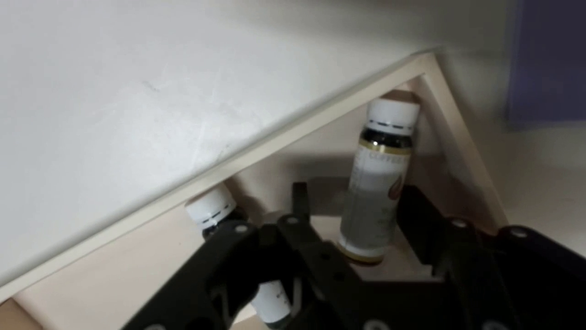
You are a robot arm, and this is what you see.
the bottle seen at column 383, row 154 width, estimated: 2 centimeters
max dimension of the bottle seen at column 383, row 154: 8 centimeters
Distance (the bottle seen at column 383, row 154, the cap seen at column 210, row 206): 8 centimeters
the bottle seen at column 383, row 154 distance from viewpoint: 14 centimeters
